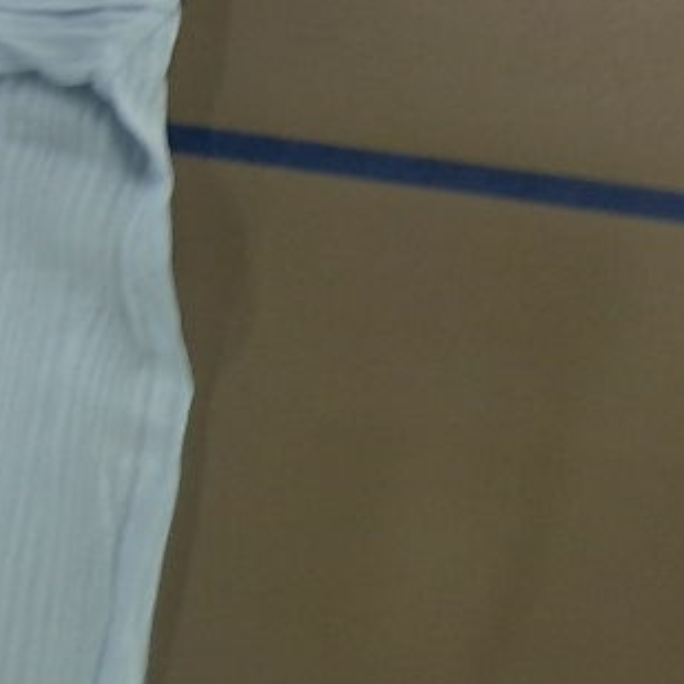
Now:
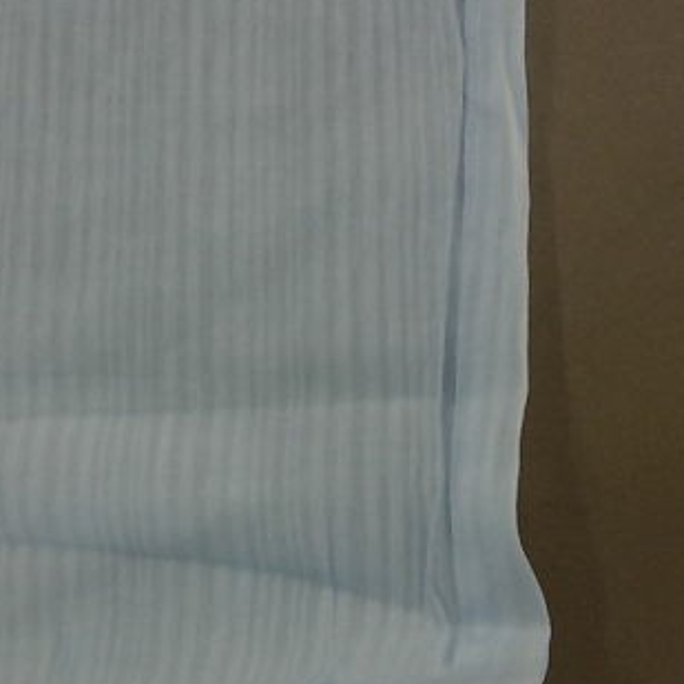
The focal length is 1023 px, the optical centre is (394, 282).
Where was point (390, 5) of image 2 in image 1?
[54, 569]
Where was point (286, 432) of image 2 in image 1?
out of view
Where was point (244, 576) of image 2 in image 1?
out of view
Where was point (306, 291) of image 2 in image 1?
out of view
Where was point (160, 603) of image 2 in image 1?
out of view
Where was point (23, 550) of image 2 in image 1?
out of view
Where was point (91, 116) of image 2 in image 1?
out of view
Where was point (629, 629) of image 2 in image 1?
out of view
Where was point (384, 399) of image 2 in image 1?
out of view
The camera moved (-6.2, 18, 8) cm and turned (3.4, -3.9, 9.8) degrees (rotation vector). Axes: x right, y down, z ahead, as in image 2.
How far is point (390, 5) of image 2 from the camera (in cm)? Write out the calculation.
Same point in image 1: (54, 569)
Lens distortion: small
With the camera's turn undone = (54, 569) rotated by (-3.4, 3.9, -9.8) degrees = (182, 678)
Disparity in y = 678 - 5 = 673 px
Pixels from centre = 678 - 282 = 396 px
Depth = (focal length * move down - pixels from centre * move ahead) / disparity = (1023 * 18 - 396 * 8) / 673 = (18414 - 3168) / 673 = 15246 / 673 = 22.7 cm
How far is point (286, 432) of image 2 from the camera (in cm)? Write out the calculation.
Same point in image 1: out of view, so can't triangulate
Depth: about 21.7 cm
